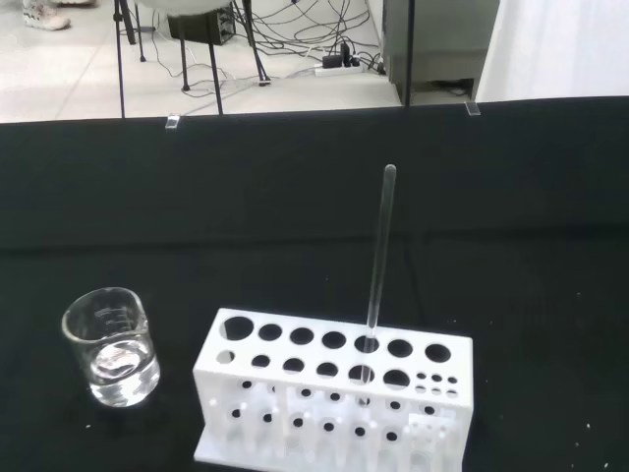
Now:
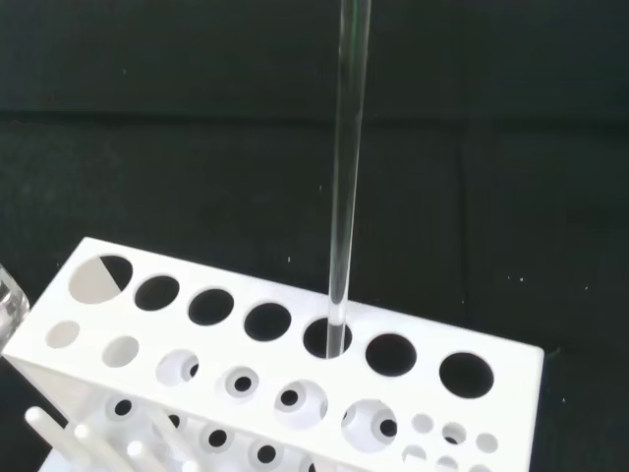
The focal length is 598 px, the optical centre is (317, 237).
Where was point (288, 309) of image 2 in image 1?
[343, 333]
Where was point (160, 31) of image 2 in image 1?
[195, 186]
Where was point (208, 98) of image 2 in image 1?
[240, 228]
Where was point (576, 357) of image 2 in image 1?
[491, 360]
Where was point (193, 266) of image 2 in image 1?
[287, 318]
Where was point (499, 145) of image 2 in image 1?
[431, 246]
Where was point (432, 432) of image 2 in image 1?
[426, 378]
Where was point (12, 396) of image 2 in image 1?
[162, 417]
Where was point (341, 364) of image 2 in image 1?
[376, 355]
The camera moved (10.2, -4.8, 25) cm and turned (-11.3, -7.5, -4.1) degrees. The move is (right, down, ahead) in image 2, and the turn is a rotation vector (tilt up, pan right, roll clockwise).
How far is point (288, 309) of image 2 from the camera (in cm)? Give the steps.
Same point in image 1: (343, 333)
Lens distortion: small
Corrected for the turn = (343, 333) rotated by (11.3, 7.5, 4.1) degrees = (419, 219)
Parallax in x = 419 - 288 = 131 px
Pixels from centre = 419 - 317 = 102 px
Depth = (focal length × move right - pixels from centre × move ahead) / parallax = (598 × 10.2 - 102 × 25) / 131 = (6099.6 - 2550) / 131 = 3549.6 / 131 = 27.1 cm
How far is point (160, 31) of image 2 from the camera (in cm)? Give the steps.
Same point in image 1: (195, 186)
Lens distortion: small
Corrected for the turn = (195, 186) rotated by (11.3, 7.5, 4.1) degrees = (280, 59)
Parallax in x = 280 - 160 = 120 px
Pixels from centre = 280 - 317 = -37 px
Depth = (focal length × move right - pixels from centre × move ahead) / parallax = (598 × 10.2 - (-37) × 25) / 120 = (6099.6 - (-925)) / 120 = 7024.6 / 120 = 58.5 cm
